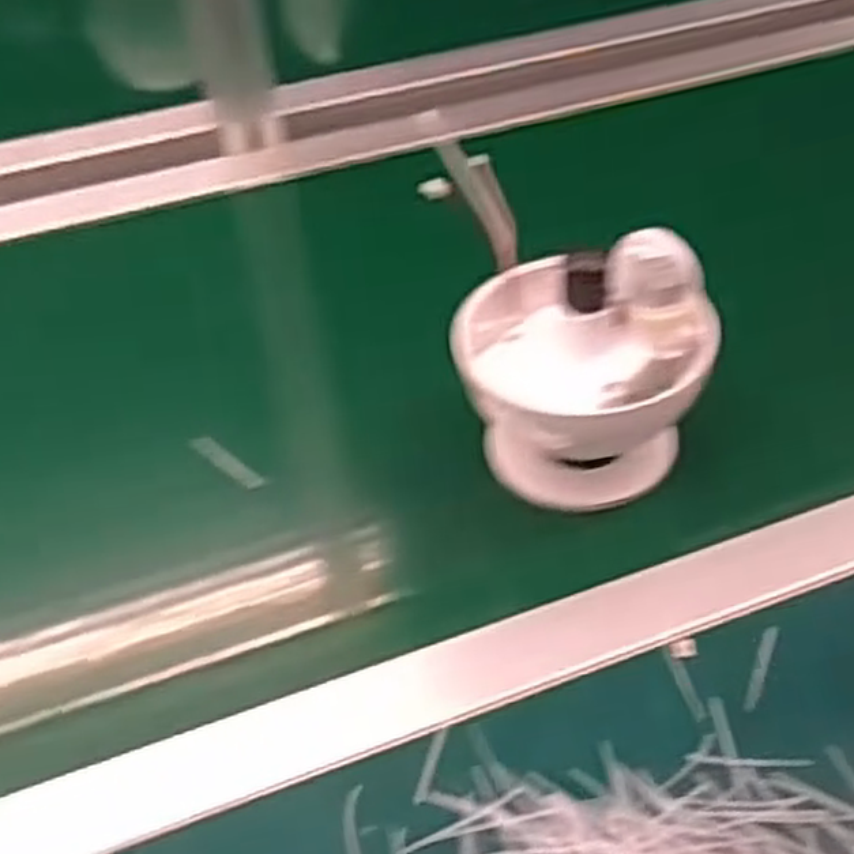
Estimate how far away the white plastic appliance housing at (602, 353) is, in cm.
51.2
